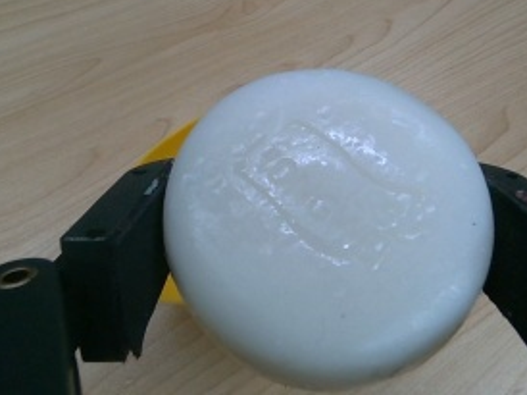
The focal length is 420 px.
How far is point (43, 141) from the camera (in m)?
0.228
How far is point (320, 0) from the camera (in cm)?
29.4
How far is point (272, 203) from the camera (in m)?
0.075
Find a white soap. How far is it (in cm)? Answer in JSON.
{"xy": [329, 209], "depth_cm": 7.4}
